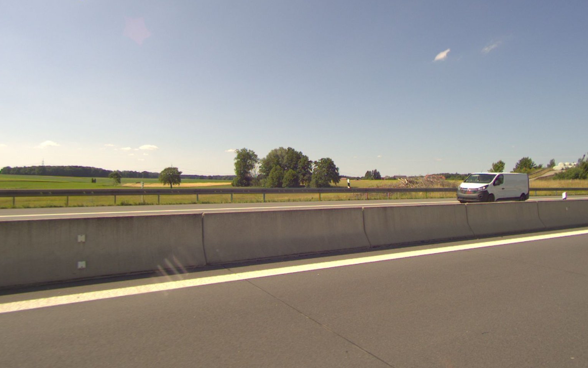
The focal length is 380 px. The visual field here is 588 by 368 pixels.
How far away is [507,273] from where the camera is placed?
5897mm

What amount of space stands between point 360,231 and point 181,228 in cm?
369

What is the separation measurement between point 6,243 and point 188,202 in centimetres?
1329

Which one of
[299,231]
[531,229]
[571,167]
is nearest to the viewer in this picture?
[299,231]

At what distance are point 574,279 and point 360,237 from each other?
3437mm

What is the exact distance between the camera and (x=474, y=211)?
10220 mm

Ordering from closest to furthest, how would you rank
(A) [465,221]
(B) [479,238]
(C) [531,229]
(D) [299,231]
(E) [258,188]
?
(D) [299,231], (B) [479,238], (A) [465,221], (C) [531,229], (E) [258,188]

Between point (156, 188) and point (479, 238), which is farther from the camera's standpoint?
point (156, 188)

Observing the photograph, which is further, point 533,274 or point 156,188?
point 156,188

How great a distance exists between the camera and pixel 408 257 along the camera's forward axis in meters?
7.00

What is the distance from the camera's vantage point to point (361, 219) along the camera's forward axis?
26.3 feet

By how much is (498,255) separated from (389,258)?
216 cm

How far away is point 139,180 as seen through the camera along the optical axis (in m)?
19.0

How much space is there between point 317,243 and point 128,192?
13.8 meters

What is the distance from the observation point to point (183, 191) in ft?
63.2

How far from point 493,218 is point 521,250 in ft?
10.0

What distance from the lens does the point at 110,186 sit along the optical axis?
1733 centimetres

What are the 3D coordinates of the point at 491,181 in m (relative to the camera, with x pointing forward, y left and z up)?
(24.03, -12.20, 0.17)

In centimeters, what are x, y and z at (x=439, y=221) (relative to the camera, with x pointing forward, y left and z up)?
(938, -353, -86)

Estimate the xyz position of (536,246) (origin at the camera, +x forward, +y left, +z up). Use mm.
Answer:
(8206, -5053, -1253)

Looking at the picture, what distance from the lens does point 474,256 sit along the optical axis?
7.05 metres

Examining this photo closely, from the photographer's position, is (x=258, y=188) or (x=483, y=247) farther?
(x=258, y=188)

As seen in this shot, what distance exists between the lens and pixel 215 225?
20.5 feet
